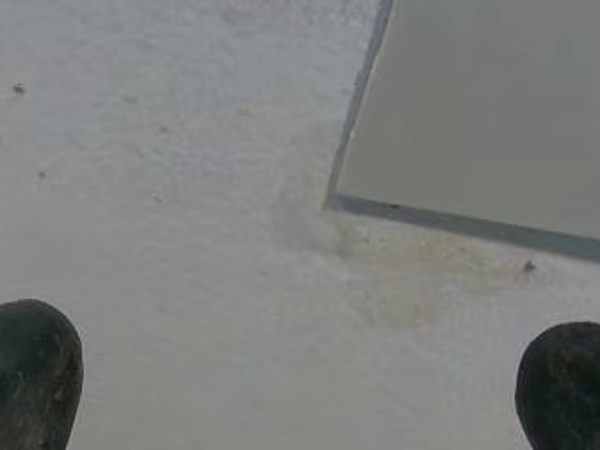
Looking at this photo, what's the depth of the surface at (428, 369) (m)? ~0.323 metres
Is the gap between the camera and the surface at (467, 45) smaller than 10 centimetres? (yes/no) no
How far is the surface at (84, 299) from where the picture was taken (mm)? ~286 millimetres
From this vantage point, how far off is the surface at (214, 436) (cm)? ~32.1 centimetres
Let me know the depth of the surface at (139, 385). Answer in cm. ~30.5 centimetres
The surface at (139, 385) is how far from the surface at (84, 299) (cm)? ~4.7 centimetres
